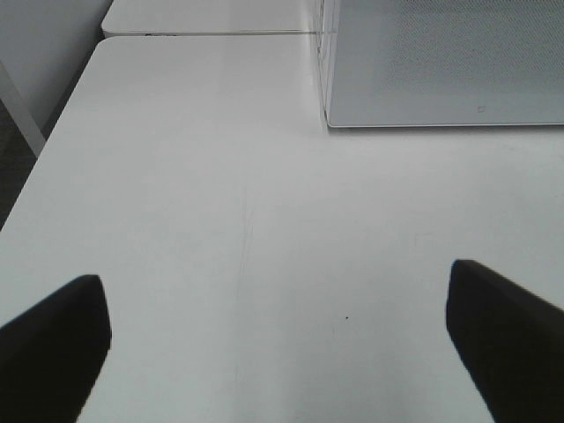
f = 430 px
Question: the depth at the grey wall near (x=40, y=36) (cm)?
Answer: Its depth is about 58.2 centimeters.

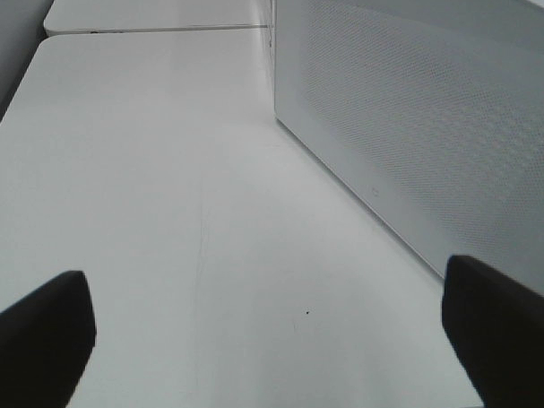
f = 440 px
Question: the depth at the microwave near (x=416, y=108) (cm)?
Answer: Its depth is about 34.0 centimeters.

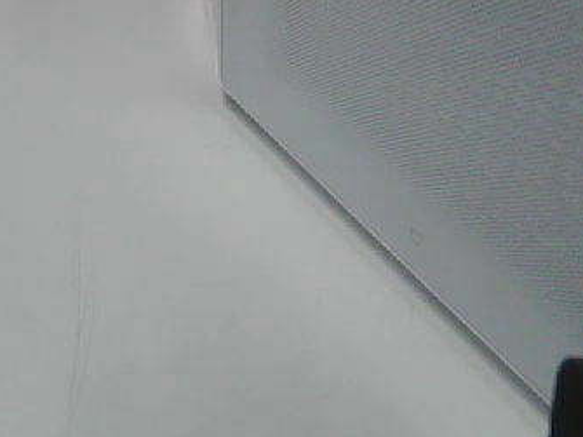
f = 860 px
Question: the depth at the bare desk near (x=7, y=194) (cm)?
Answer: Its depth is about 48.7 centimeters.

